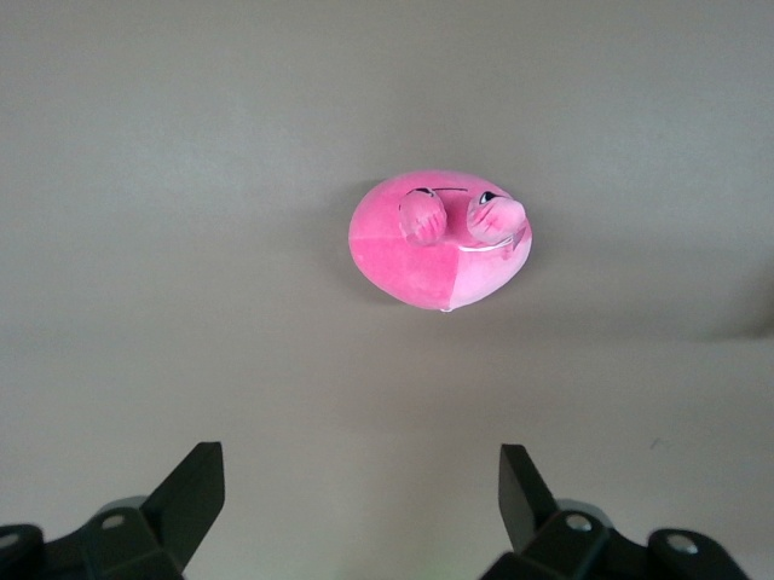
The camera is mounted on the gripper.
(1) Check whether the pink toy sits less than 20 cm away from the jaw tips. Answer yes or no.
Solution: no
